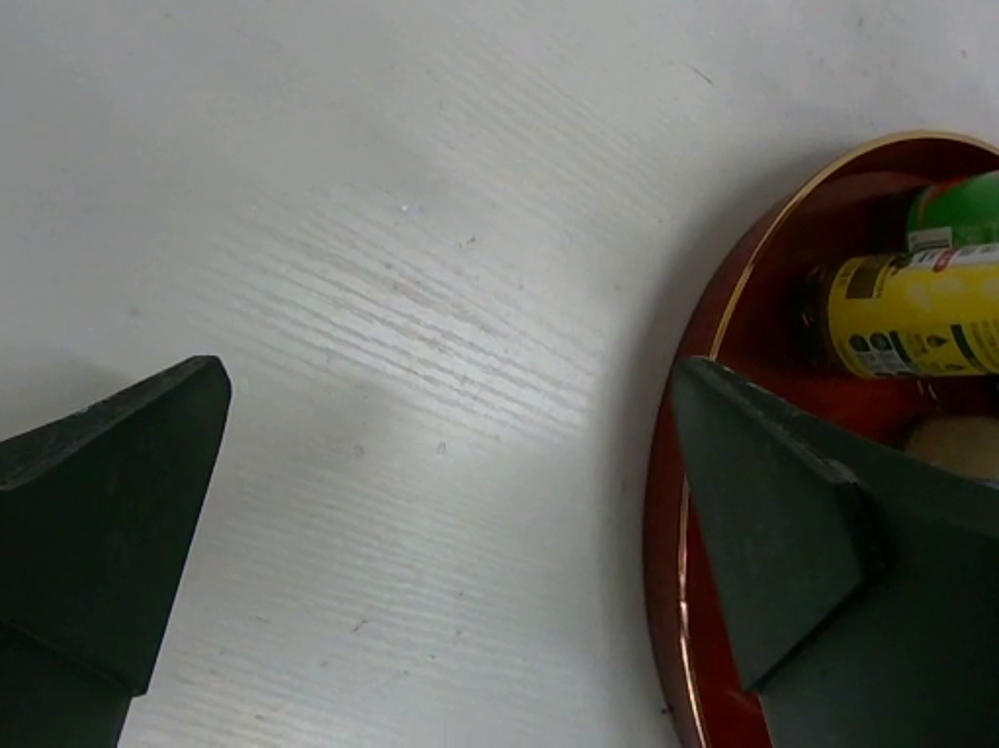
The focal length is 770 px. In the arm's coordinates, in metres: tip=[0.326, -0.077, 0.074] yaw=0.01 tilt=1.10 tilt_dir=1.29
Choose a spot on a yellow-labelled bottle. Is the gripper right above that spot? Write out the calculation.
Yellow-labelled bottle: at (964, 311)
Going straight down, the gripper lands at: (338, 381)
Gap right in the picture: about 0.165 m
Gap up in the picture: about 0.019 m
Picture right, in the arm's axes = (cos(yaw), sin(yaw)) = (cos(0.01), sin(0.01)) = (1.000, 0.010)
Picture up, in the arm's axes = (-sin(yaw), cos(yaw)) = (-0.010, 1.000)
Move = gap right * picture right + gap up * picture up = 0.165 * (1.000, 0.010) + 0.019 * (-0.010, 1.000) = (0.165, 0.021) m
Goal = tip + move = (0.326, -0.077) + (0.165, 0.021) = (0.491, -0.056) m
Distance to move = sqrt(0.165^2 + 0.021^2) = 0.166 m
Lined up (within 0.02 m)? 0.166 >= 0.02, so no
